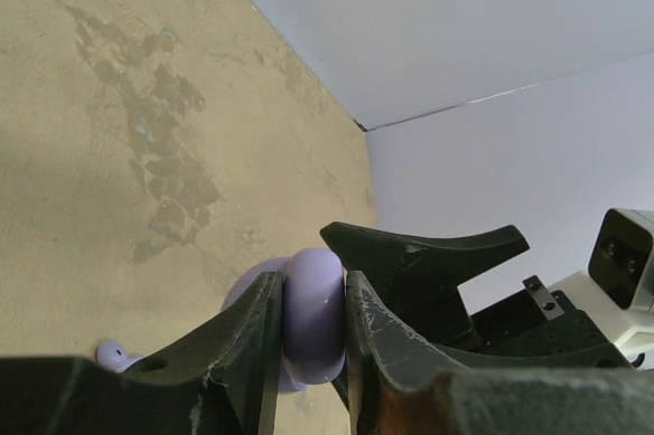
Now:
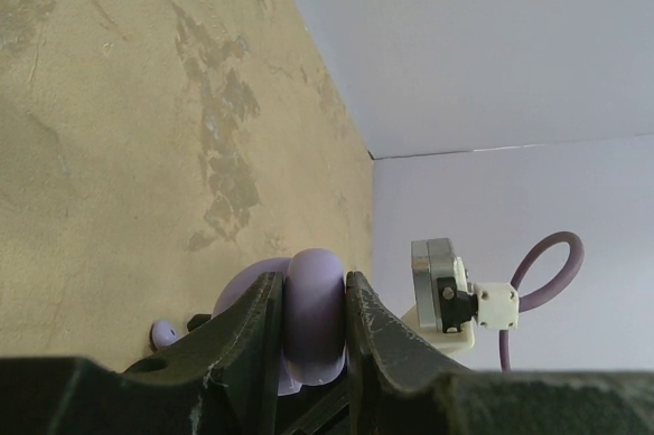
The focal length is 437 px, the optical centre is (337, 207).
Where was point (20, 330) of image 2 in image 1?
out of view
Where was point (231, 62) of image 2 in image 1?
[158, 57]
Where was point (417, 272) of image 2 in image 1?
moved
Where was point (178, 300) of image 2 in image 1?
[128, 316]
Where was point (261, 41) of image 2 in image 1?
[196, 30]
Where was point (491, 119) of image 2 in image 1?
[477, 66]
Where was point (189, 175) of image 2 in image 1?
[121, 184]
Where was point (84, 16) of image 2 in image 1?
out of view
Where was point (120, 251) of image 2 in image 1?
[40, 278]
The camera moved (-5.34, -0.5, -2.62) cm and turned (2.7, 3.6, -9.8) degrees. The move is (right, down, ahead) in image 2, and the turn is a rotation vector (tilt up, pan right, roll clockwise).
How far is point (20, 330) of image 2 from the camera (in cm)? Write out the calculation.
In image 1: out of view, so can't triangulate
Estimated depth ≈ 18.2 cm
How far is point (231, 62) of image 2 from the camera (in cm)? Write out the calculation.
In image 1: (158, 57)
Lens distortion: small
Corrected for the turn = (158, 57) rotated by (-2.7, -3.6, 9.8) degrees = (156, 45)
Disparity in x = 156 - 231 = -75 px
Pixels from centre = 156 - 337 = -181 px
Depth = (focal length * move right - pixels from centre * move ahead) / disparity = (437 * (-5.34) - (-181) * (-2.62)) / (-75) = (-2333.58 - 474.22) / (-75) = -2807.8 / (-75) = 37.4 cm
